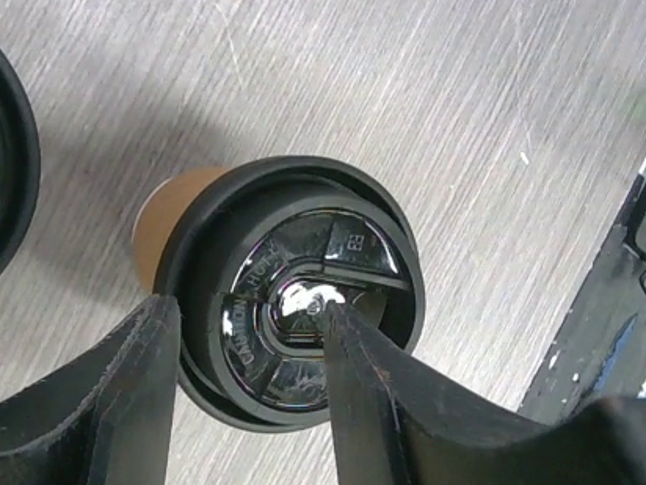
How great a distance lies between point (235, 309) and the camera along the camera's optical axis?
0.171m

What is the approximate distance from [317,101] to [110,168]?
0.100m

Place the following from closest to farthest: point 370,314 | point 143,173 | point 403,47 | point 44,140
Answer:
point 370,314 → point 44,140 → point 143,173 → point 403,47

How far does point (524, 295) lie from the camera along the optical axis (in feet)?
1.263

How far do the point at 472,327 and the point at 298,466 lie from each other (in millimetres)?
128

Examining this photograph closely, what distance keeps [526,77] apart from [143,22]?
21.4 centimetres

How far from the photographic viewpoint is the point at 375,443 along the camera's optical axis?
86 millimetres

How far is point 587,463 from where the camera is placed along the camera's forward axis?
0.130 ft

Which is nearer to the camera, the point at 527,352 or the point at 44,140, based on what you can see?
the point at 44,140

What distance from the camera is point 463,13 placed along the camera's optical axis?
317 millimetres

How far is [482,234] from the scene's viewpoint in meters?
0.356

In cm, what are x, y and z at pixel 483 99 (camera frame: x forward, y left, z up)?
(33.6, -8.5, 7.6)

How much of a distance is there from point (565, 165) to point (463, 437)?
1.129ft

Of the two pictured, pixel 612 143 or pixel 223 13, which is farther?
pixel 612 143

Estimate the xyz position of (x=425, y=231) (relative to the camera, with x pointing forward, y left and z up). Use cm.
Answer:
(33.5, -5.4, 0.6)

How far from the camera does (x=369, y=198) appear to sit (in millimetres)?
198

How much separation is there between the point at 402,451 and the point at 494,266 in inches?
12.15

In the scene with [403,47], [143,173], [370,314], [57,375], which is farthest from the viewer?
[403,47]

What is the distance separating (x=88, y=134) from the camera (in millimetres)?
235

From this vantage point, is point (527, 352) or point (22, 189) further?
point (527, 352)

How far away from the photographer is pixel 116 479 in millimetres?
81

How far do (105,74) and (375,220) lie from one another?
0.414ft

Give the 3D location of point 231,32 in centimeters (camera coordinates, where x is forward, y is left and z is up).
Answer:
(25.7, 3.9, 8.9)
